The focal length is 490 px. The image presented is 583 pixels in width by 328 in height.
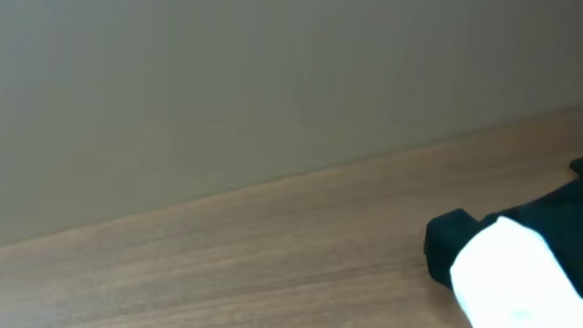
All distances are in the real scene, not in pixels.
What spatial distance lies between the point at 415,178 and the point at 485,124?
0.413ft

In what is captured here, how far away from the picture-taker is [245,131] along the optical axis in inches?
23.91

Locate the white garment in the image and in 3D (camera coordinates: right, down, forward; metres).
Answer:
[540, 304], at (0.146, 0.084, 0.299)

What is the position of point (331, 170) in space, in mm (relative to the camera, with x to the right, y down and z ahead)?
(48, 9, 618)

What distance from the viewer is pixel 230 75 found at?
22.67 inches

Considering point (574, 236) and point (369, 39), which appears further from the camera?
point (369, 39)

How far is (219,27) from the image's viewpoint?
1.809 feet

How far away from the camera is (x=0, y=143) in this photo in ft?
1.998

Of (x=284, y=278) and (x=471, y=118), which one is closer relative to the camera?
(x=284, y=278)

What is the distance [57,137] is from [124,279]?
9.06 inches

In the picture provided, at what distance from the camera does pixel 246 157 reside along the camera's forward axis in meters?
0.621

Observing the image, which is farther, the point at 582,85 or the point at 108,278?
the point at 582,85

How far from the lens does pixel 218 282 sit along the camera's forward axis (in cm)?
45.6

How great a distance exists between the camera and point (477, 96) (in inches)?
23.27

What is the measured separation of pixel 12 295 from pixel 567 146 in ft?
2.071

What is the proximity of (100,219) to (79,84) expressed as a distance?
0.650 feet

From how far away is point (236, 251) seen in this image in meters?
0.501

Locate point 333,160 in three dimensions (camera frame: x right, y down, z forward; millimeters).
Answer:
(50, -4, 625)

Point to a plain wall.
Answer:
[203,67]
